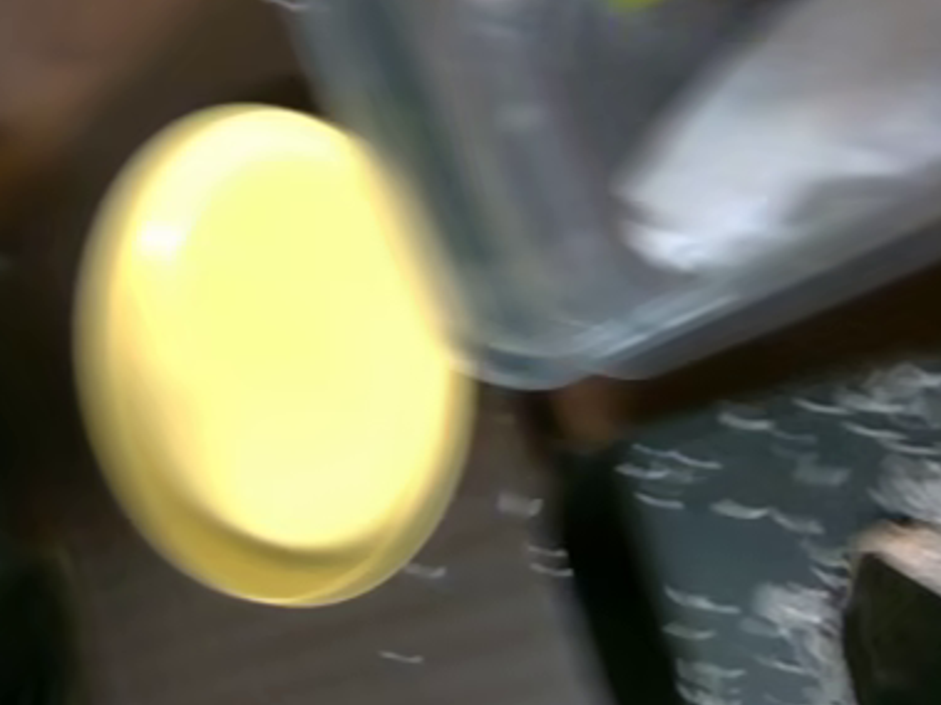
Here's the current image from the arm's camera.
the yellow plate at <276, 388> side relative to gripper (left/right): Left
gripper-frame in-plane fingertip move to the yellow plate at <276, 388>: Left by 2.7 inches / down by 3.4 inches
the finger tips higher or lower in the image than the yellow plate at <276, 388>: Lower
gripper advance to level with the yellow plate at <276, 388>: 8.3 inches
